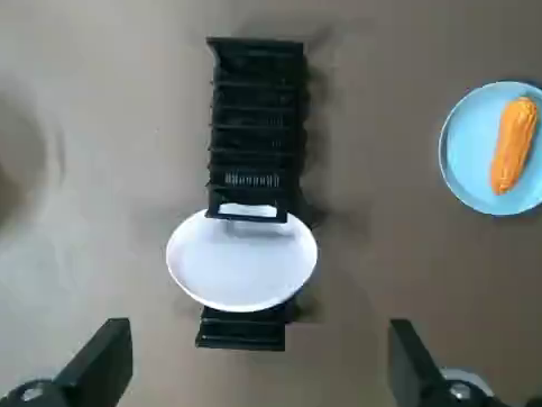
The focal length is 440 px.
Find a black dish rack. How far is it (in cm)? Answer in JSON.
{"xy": [258, 135], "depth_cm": 57.8}
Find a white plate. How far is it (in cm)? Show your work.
Position in the image: (241, 267)
Endpoints: (166, 258), (315, 266)
Span in pixels = sqrt((315 - 166)**2 + (266 - 258)**2) = 149 px
Physical span ~ 18.0 cm
Distance = focal length * physical span / span in pixels = 440 * 18.0 / 149 = 53.2 cm
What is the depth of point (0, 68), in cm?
60.9
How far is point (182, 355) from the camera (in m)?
0.655
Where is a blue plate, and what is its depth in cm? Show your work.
Position in the image: (468, 137)
Endpoints: (505, 82), (505, 215)
Span in pixels = 215 - 82 = 133 px
Physical span ~ 18.6 cm
Distance = focal length * physical span / span in pixels = 440 * 18.6 / 133 = 61.5 cm
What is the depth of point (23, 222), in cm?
63.3
